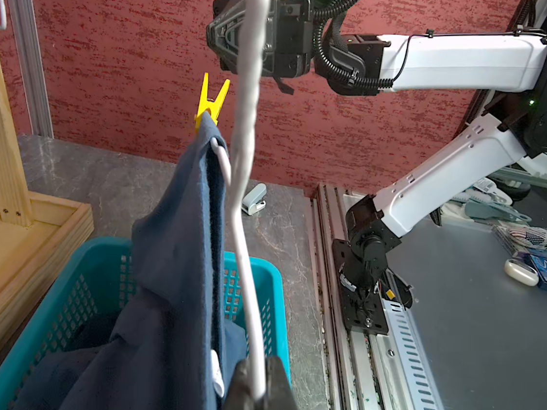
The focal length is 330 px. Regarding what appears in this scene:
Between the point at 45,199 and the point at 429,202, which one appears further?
the point at 45,199

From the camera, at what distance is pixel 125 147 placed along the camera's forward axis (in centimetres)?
83.8

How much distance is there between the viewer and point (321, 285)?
617mm

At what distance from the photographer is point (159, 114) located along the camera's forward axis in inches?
31.00

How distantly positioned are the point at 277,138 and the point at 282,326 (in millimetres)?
514

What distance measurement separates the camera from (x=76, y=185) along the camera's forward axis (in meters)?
0.657

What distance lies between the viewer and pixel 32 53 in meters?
0.699

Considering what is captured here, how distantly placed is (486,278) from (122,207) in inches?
29.89

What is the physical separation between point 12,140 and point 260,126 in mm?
495

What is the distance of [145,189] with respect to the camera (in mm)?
696

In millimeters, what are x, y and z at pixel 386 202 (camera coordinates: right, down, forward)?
(167, -5, 499)

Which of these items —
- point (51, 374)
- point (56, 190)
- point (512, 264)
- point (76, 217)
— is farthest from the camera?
point (512, 264)

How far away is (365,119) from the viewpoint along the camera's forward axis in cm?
77.9

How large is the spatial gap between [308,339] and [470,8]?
66.6 cm

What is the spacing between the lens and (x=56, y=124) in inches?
31.87

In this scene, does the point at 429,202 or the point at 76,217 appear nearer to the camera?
the point at 429,202

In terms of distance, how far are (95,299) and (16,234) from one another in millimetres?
228

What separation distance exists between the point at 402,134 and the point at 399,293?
368 mm

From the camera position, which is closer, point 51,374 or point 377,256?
point 51,374

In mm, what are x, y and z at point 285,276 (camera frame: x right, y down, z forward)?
(18, 118, 593)

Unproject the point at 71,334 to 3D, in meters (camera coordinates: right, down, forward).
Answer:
(-0.232, 0.138, 0.368)

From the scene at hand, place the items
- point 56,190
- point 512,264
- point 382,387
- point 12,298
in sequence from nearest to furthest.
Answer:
1. point 12,298
2. point 382,387
3. point 56,190
4. point 512,264

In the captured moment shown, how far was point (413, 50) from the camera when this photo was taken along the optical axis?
1.229 ft
